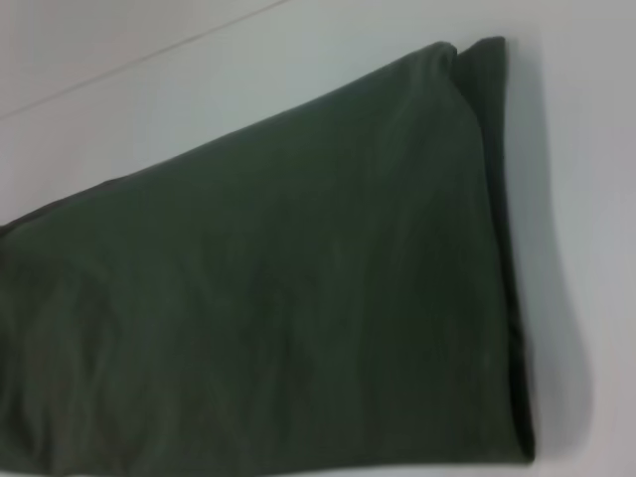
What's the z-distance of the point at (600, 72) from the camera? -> Estimated at 29.6 cm.
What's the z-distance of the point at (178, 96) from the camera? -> Estimated at 49.5 cm.
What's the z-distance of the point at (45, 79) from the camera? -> Estimated at 65.9 cm.
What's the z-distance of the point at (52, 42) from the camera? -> Estimated at 68.2 cm.
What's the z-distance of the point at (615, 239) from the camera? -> Estimated at 26.2 cm.
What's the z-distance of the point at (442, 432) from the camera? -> Estimated at 27.2 cm.
